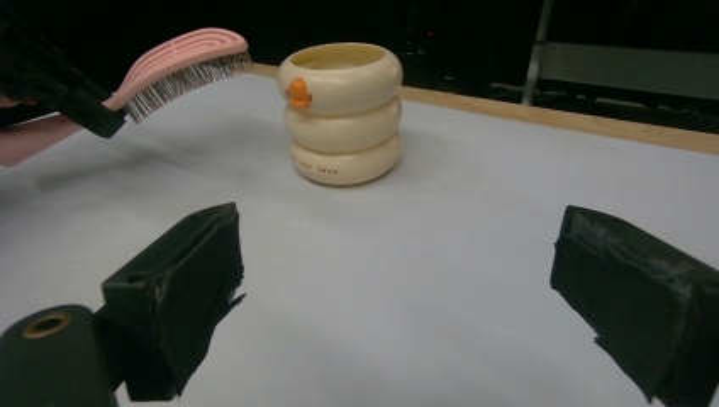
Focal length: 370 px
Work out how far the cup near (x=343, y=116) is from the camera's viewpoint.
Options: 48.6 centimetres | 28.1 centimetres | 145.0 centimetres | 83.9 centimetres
28.1 centimetres
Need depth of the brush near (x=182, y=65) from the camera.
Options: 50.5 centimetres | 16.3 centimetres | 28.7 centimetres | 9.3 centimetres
28.7 centimetres
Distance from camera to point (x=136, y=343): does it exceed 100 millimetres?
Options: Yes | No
No
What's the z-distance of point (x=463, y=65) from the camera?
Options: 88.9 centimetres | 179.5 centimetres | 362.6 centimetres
179.5 centimetres
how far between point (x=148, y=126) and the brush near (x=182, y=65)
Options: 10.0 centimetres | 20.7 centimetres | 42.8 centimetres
20.7 centimetres
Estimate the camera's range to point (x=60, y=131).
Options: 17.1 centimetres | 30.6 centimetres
30.6 centimetres
